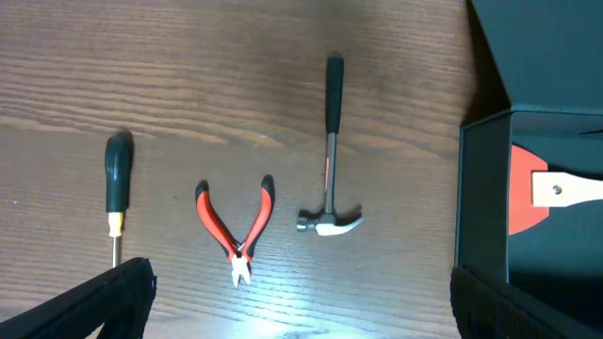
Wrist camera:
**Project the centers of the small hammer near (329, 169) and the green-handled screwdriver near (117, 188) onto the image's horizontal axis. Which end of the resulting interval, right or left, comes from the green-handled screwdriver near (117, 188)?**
Left

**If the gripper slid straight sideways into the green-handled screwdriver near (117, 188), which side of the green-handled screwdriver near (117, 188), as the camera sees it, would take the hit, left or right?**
Right

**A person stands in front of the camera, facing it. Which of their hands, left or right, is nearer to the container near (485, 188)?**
Left

